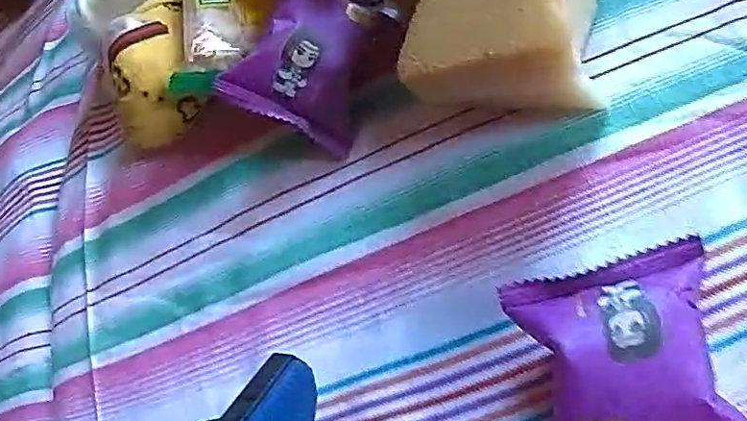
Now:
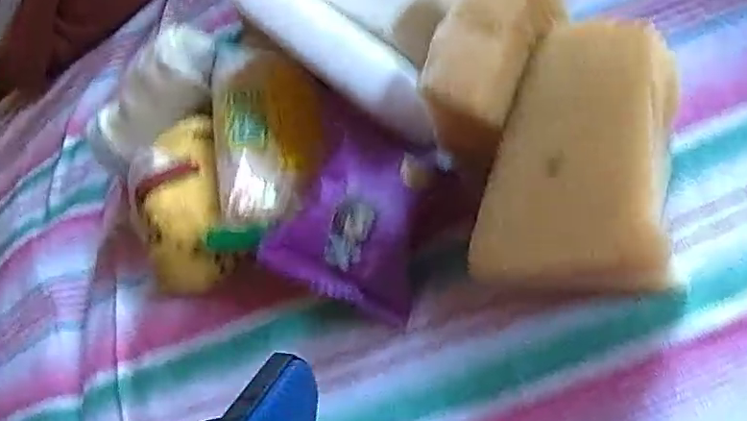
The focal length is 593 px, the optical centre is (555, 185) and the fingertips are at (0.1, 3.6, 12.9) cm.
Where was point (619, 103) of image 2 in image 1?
out of view
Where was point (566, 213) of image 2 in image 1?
[483, 18]
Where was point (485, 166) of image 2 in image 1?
out of view
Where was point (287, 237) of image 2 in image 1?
[241, 73]
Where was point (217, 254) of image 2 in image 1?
[179, 100]
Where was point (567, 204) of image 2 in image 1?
[484, 11]
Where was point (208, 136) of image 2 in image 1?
[177, 4]
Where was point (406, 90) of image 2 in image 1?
out of view
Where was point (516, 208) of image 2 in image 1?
[439, 18]
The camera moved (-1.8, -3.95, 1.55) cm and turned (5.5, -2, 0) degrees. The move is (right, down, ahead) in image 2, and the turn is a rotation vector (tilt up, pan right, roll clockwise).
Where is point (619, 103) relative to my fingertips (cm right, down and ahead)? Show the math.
In image 1: out of view, so can't triangulate
Depth ≈ 16.0 cm
Right of the camera = (x − centre x) × depth ÷ focal length = (619 − 555) × 16.0 ÷ 593 = 1.7 cm
Down from the camera = (y − centre y) × depth ÷ focal length = (103 − 185) × 16.0 ÷ 593 = -2.2 cm
Offset = (right, down, depth) − fingertips = (1.7, -2.2, 16.0) − (0.1, 3.6, 12.9) = (1.6, -5.8, 3.1) cm
Between the fingers? no
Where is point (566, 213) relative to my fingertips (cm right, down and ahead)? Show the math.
In image 1: (483, 18)
Lens distortion: small
Without the rotation = (483, 18) rotated by (-5.5, 2, 0) degrees = (505, 78)
Shift in y = 78 − 213 = -135 px
Pixels from centre = 78 − 185 = -107 px
Depth = (focal length × move down − pixels from centre × move ahead) ÷ shift = (593 × (-3.95) − (-107) × 1.55) ÷ (-135) = (-2342.35 − (-165.85)) ÷ (-135) = -2176.5 ÷ (-135) = 16.1 cm
Right of the camera = (x − centre x) × depth ÷ focal length = (566 − 555) × 16.1 ÷ 593 = 0.3 cm
Down from the camera = (y − centre y) × depth ÷ focal length = (213 − 185) × 16.1 ÷ 593 = 0.8 cm
Offset = (right, down, depth) − fingertips = (0.3, 0.8, 16.1) − (0.1, 3.6, 12.9) = (0.2, -2.8, 3.2) cm
Between the fingers? no
